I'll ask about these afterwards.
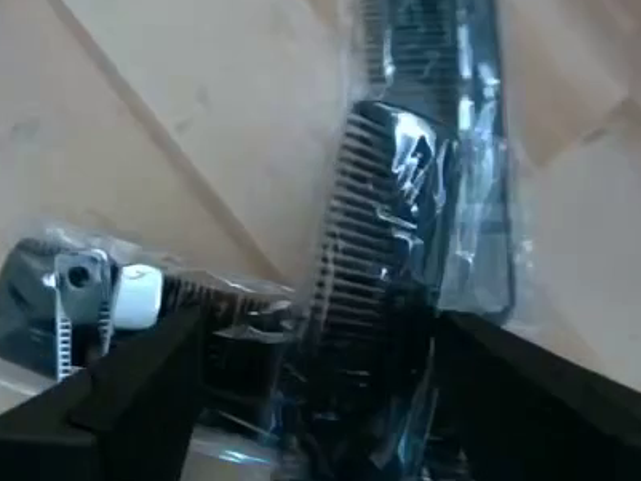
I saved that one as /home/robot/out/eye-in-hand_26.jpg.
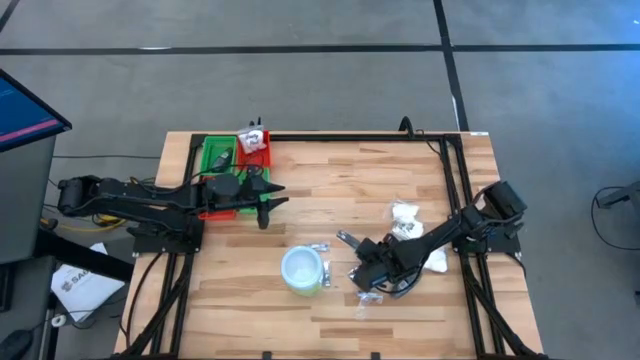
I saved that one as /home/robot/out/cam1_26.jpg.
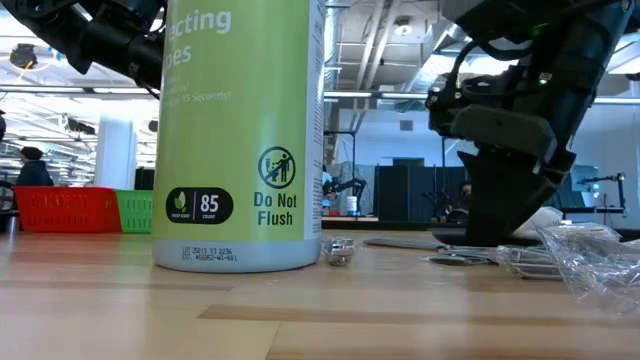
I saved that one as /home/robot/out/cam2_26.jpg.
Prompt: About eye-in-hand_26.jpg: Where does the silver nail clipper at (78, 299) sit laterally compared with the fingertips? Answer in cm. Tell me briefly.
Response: Best guess: 5 cm to the left.

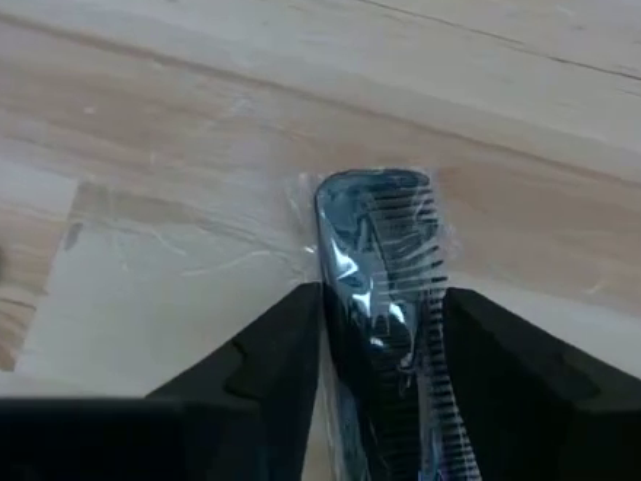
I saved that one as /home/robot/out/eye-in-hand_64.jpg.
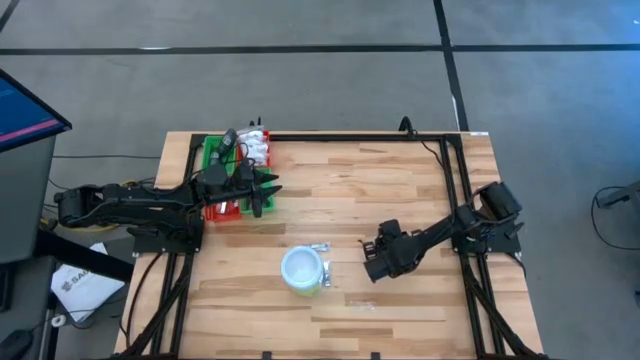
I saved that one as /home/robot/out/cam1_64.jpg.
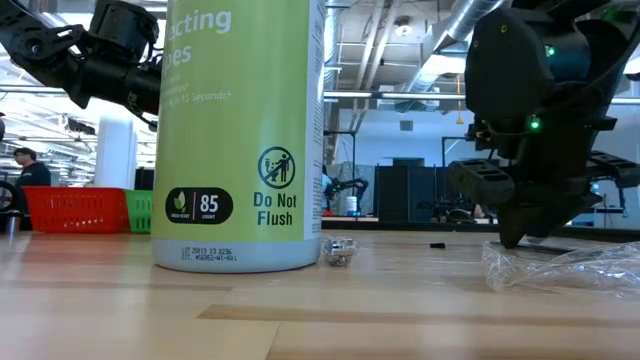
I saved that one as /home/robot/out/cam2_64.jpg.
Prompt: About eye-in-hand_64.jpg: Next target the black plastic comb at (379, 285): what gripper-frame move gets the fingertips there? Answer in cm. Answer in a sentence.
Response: Move 0 cm to the left, 1 cm up and 1 cm back.

